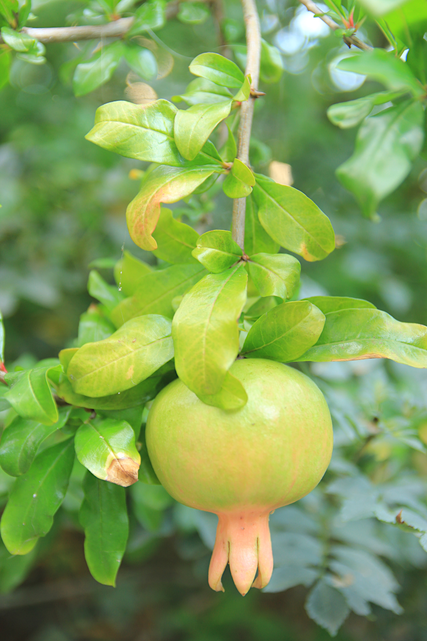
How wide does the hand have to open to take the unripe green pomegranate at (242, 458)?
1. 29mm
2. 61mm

2. 61mm

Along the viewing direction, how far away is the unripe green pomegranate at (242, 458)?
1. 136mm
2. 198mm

2. 198mm

